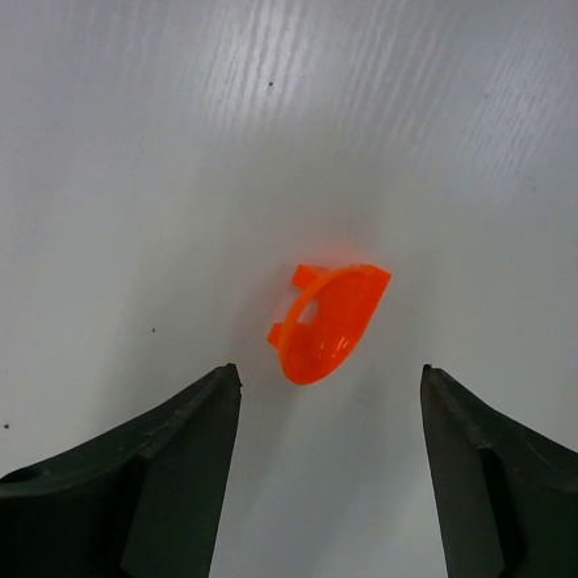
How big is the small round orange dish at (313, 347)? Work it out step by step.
True size ≈ 4.8 cm
Edges: (290, 380), (347, 266)
Size in the image = √((347 − 290)² + (380 − 266)²) = 127 px
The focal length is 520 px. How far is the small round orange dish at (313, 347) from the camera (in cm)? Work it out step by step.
Depth = focal length × true size / size in the image = 520 × 4.8 / 127 = 19.7 cm
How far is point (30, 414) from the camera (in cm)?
19.8
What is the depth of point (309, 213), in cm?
18.8
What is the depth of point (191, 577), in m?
0.105
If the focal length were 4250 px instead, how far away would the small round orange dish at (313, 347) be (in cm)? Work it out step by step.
Depth = focal length × true size / size in the image = 4250 × 4.8 / 127 = 160.6 cm
